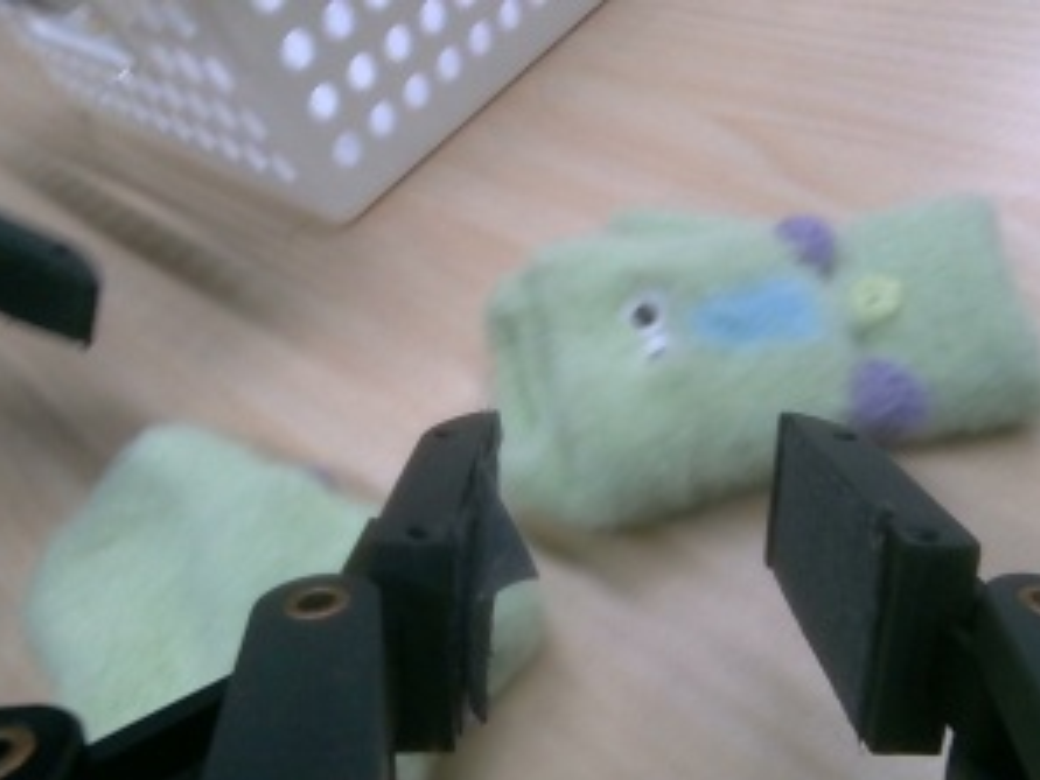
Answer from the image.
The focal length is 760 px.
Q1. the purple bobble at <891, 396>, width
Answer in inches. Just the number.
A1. 0.5

